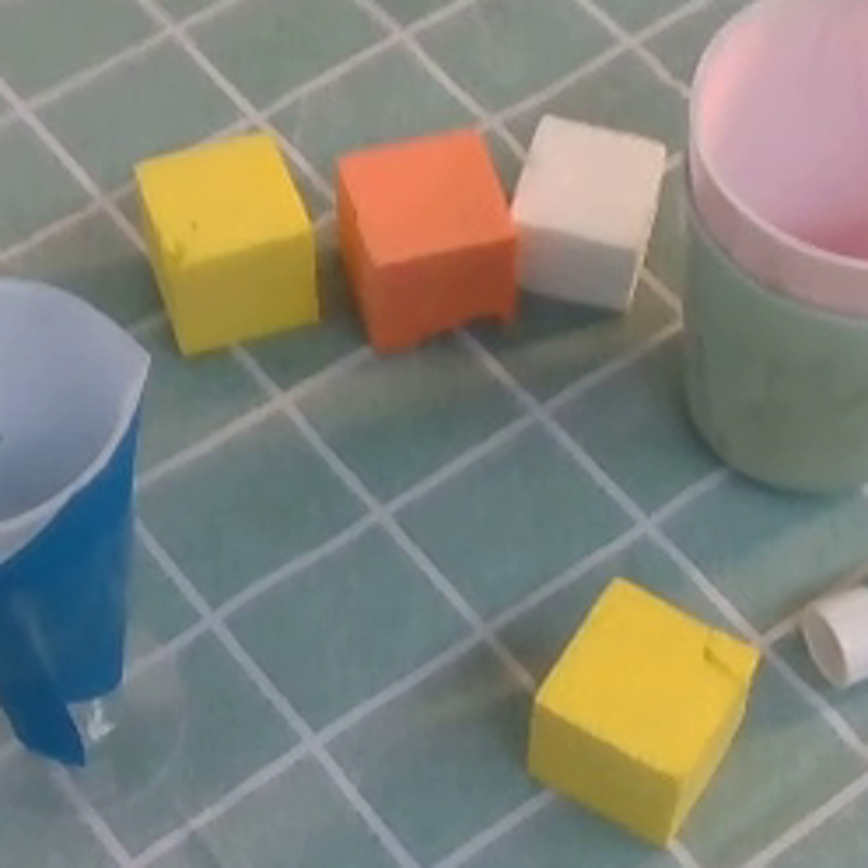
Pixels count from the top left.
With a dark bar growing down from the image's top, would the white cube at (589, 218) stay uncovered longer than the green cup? No.
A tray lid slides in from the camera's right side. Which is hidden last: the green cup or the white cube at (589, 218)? The white cube.
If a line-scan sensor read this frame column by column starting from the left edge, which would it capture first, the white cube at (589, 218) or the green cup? The white cube.
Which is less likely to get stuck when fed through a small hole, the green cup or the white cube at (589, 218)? The white cube.
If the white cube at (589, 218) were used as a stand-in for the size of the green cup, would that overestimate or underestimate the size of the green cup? Underestimate.
